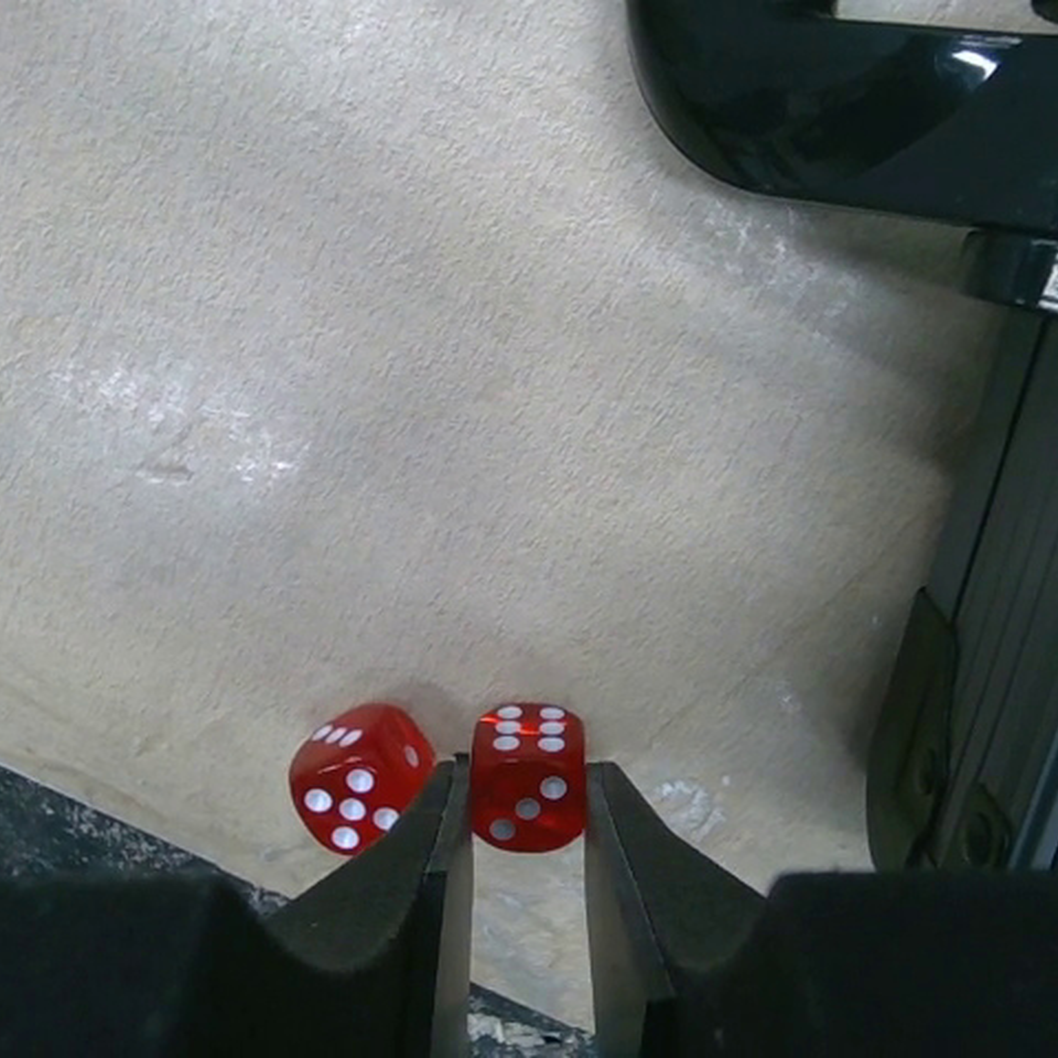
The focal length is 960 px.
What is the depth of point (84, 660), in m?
0.159
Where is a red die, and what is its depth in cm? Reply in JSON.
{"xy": [532, 739], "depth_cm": 14.7}
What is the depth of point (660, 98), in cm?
11.5
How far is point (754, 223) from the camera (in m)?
0.133
